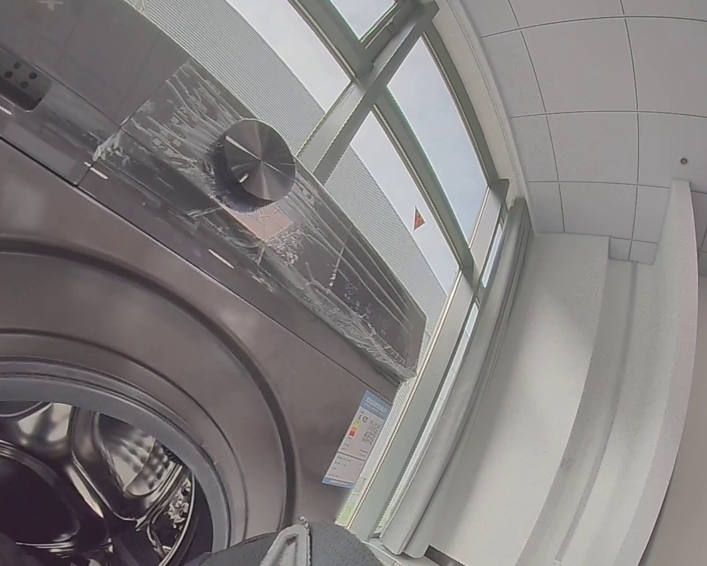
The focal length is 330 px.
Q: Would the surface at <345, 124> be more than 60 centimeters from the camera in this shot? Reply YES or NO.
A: YES
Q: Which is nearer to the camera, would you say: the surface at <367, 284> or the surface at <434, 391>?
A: the surface at <367, 284>
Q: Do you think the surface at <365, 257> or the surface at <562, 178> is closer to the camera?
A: the surface at <365, 257>
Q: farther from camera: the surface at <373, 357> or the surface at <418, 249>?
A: the surface at <418, 249>
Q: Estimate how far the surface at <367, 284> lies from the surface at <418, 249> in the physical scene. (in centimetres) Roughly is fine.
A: 160 centimeters
